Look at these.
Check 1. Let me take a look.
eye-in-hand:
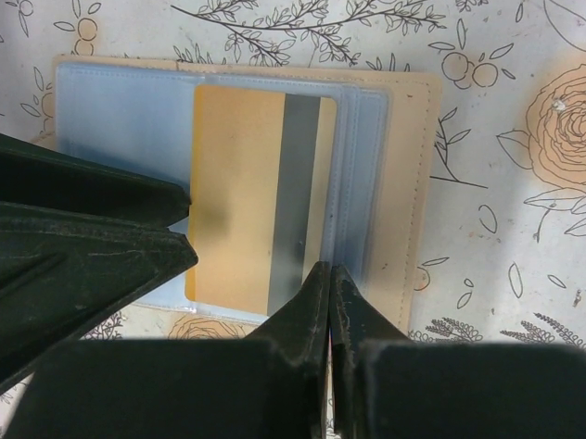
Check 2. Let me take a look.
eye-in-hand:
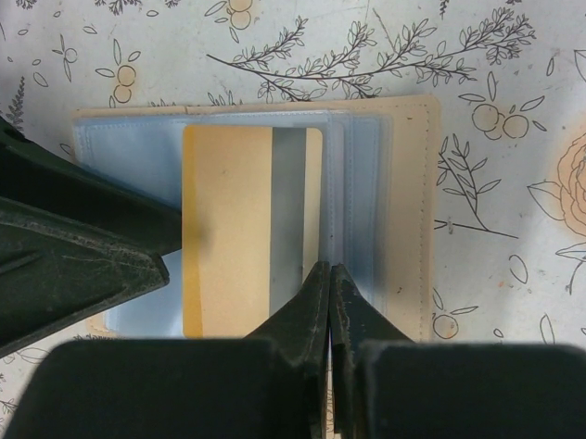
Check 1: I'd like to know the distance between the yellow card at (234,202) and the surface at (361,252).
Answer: 2.0 inches.
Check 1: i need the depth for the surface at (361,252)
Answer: 5.9 inches.
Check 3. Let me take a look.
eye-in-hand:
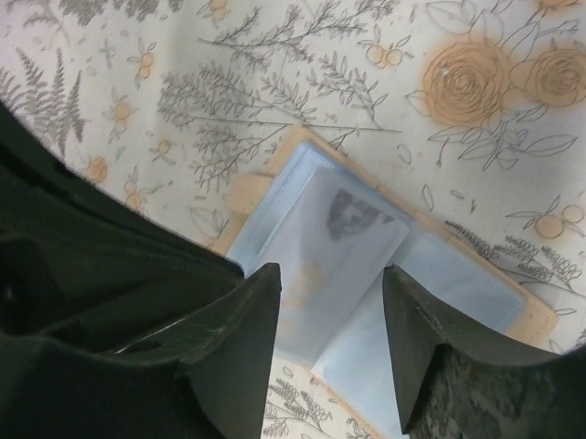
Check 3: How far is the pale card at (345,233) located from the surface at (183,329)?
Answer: 4.2 inches.
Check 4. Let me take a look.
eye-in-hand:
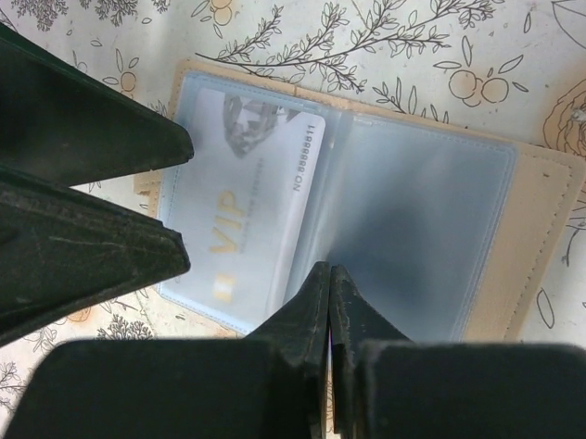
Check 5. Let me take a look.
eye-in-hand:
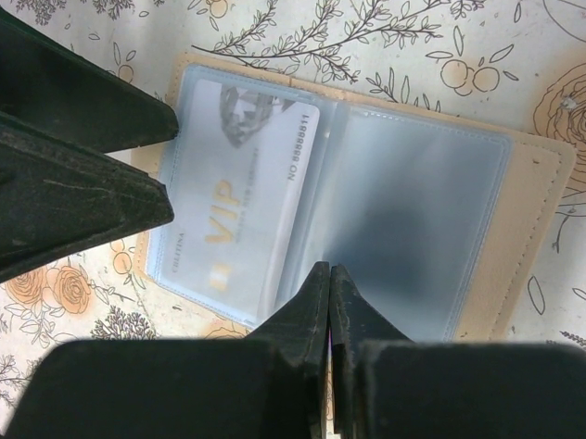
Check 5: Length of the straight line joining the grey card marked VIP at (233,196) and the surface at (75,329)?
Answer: 5.3 inches.
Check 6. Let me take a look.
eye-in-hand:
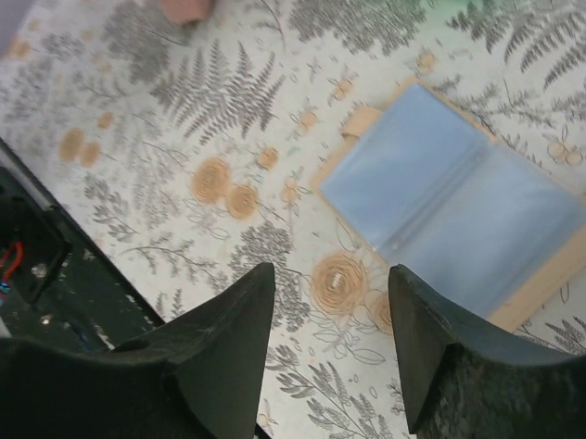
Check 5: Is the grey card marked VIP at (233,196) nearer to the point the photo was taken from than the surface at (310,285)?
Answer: Nope.
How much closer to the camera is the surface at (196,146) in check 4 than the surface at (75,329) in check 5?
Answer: 2.6 inches.
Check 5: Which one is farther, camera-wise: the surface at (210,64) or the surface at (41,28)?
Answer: The surface at (41,28).
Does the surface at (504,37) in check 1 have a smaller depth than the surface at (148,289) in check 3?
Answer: Yep.
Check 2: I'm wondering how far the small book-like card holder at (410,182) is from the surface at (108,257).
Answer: 4.0 inches.
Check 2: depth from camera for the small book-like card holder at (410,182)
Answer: 5.6 inches.
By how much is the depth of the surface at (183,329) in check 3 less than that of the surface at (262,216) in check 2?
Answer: 2.6 inches.
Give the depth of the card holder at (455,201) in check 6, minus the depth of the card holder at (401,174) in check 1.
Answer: 3.4 inches.
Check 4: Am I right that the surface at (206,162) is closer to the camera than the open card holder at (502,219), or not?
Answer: Nope.
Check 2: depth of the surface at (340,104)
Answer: 5.9 inches.
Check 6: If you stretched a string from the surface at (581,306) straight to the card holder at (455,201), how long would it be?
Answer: 3.3 inches.
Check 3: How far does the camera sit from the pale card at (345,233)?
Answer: 7.1 inches.
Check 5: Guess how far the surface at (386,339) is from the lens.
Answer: 3.0 inches.
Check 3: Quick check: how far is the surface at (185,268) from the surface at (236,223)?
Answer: 3.0 inches.
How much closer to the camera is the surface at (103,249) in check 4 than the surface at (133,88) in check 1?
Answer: 2.7 inches.
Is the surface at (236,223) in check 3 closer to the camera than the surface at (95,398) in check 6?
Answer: Nope.
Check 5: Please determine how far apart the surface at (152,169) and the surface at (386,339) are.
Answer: 5.7 inches.
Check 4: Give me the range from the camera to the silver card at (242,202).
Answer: 6.3 inches.
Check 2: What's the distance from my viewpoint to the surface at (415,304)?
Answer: 5.8 inches.
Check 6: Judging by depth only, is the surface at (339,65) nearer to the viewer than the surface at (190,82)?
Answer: Yep.
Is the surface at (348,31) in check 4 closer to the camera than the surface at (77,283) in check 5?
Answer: Yep.
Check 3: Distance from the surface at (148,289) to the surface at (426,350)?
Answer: 4.5 inches.
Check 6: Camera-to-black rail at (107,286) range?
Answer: 14.8 inches.
